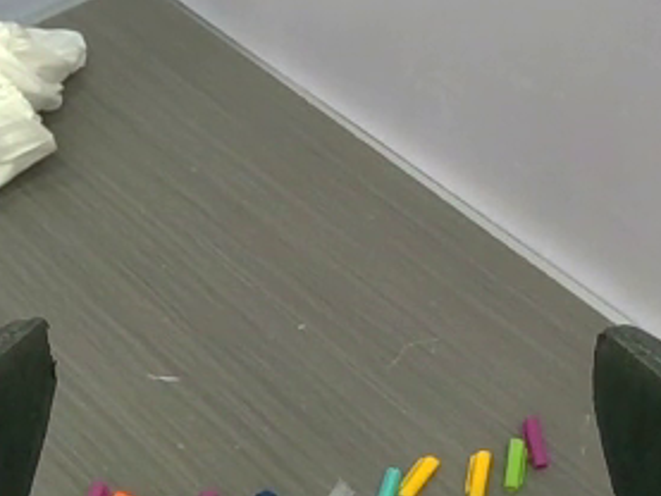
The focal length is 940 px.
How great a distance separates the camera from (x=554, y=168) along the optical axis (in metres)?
0.824

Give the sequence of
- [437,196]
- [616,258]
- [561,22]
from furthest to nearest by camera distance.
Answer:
[437,196]
[616,258]
[561,22]

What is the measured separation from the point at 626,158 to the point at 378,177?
0.806 feet

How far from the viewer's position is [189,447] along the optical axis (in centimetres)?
70.7

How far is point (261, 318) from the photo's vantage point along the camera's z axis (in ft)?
2.597

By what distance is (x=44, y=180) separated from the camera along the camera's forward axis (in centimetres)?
85.9

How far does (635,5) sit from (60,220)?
0.512m

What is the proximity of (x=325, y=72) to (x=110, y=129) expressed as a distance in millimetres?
224

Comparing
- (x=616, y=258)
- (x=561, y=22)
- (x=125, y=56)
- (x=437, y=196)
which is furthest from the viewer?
(x=125, y=56)

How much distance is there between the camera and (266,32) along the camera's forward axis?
0.993 meters

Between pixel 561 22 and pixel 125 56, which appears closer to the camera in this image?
pixel 561 22

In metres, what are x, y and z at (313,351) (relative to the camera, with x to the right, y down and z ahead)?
(-0.014, 0.085, 0.777)

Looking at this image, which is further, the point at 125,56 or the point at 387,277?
the point at 125,56

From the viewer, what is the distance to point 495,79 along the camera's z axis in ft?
2.695

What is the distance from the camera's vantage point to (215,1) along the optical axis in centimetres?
102.4

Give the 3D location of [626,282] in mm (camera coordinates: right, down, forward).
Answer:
(264, 31, 836)

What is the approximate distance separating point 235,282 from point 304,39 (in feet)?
0.955

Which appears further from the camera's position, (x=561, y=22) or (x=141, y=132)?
(x=141, y=132)

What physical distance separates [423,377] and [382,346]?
43 millimetres

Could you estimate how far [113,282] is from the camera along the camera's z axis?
79.6 centimetres

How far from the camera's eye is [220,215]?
86.0 centimetres

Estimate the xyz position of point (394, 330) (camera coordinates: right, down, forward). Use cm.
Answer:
(5.5, 7.0, 80.1)

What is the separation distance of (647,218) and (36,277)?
515mm
